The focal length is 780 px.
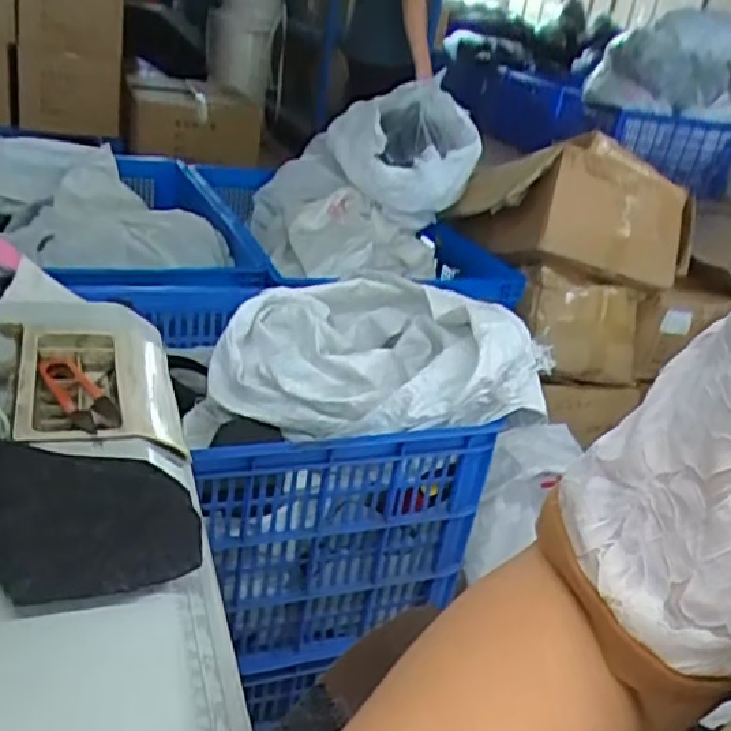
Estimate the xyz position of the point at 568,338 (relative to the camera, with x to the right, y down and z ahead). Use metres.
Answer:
(0.427, -0.056, 1.644)

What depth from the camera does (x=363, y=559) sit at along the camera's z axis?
2.785 feet

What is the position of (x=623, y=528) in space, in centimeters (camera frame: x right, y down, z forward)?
(9.4, 5.9, 28.3)

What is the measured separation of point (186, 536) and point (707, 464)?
244 mm

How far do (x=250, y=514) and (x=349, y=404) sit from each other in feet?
0.490

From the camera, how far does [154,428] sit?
0.486m

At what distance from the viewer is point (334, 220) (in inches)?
64.97

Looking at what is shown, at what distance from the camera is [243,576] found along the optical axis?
31.27 inches

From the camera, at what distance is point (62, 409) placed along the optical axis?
49.8 centimetres

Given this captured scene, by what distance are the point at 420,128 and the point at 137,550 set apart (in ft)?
4.810

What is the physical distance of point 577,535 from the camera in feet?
0.979

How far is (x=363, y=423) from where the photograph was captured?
2.627 ft

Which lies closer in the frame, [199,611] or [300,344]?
[199,611]

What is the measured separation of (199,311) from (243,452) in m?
0.344

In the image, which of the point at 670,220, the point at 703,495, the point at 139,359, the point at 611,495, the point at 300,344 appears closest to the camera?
the point at 703,495

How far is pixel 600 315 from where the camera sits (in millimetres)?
1643

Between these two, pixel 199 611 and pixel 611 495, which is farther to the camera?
pixel 199 611

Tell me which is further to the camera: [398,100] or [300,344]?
[398,100]

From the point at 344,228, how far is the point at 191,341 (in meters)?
0.686

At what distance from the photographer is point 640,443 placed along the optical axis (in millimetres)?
293

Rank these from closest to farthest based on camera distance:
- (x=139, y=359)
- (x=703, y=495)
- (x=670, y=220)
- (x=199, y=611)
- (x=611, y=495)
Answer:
1. (x=703, y=495)
2. (x=611, y=495)
3. (x=199, y=611)
4. (x=139, y=359)
5. (x=670, y=220)

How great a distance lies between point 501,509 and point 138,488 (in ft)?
2.218

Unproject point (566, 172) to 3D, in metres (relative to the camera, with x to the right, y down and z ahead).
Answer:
(0.395, -0.379, 1.529)
